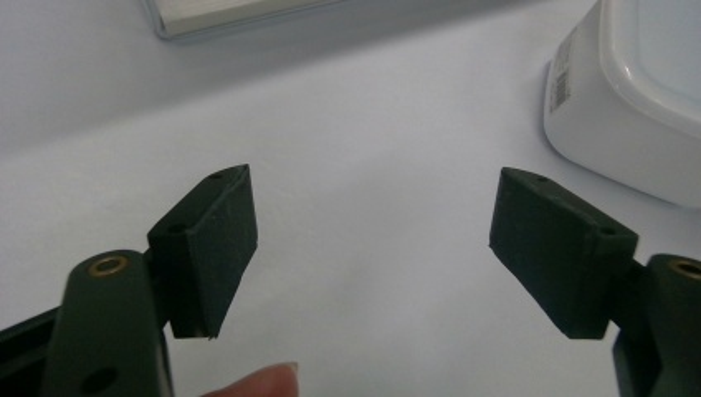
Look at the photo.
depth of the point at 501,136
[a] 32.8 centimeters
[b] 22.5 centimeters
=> [b] 22.5 centimeters
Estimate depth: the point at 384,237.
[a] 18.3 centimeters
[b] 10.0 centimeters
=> [a] 18.3 centimeters
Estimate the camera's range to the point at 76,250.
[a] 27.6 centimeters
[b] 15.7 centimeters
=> [b] 15.7 centimeters
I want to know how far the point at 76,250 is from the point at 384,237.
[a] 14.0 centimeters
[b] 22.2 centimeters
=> [a] 14.0 centimeters
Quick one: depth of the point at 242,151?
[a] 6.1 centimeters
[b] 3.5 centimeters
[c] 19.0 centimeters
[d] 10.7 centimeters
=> [c] 19.0 centimeters
